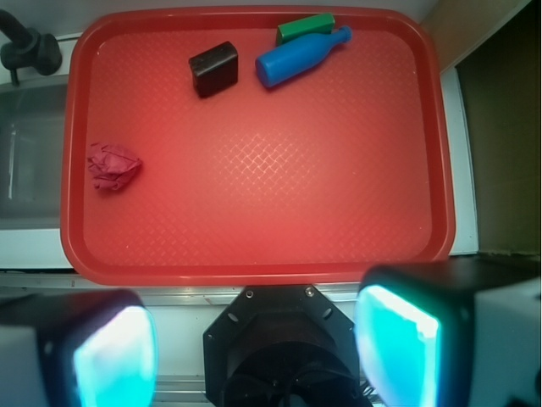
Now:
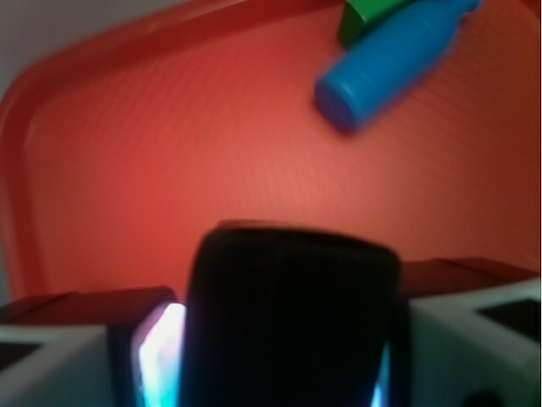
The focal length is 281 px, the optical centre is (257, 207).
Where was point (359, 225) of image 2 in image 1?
[264, 136]
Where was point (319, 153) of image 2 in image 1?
[252, 97]
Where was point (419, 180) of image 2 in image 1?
[299, 121]
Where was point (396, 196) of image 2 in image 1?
[286, 126]
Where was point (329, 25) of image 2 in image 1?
[272, 37]
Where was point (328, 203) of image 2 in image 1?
[251, 122]
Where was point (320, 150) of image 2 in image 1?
[253, 96]
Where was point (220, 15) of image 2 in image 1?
[220, 20]
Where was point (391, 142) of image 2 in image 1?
[289, 100]
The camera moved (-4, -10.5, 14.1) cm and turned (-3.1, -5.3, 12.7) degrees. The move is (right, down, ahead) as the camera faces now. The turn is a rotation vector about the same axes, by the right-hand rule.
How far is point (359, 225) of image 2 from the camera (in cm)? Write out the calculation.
In image 1: (264, 136)
Lens distortion: small
With the camera's turn undone = (264, 136) rotated by (3.1, 5.3, -12.7) degrees = (272, 117)
Parallax in y = 117 - 225 = -108 px
Pixels from centre = 117 - 207 = -90 px
Depth = (focal length * move down - pixels from centre * move ahead) / parallax = (281 * (-10.5) - (-90) * 14.1) / (-108) = (-2950.5 - (-1269)) / (-108) = -1681.5 / (-108) = 15.6 cm
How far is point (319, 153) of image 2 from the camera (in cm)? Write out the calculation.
In image 1: (252, 97)
Lens distortion: small
With the camera's turn undone = (252, 97) rotated by (3.1, 5.3, -12.7) degrees = (252, 80)
Parallax in y = 80 - 153 = -73 px
Pixels from centre = 80 - 207 = -127 px
Depth = (focal length * move down - pixels from centre * move ahead) / parallax = (281 * (-10.5) - (-127) * 14.1) / (-73) = (-2950.5 - (-1790.7)) / (-73) = -1159.8 / (-73) = 15.9 cm
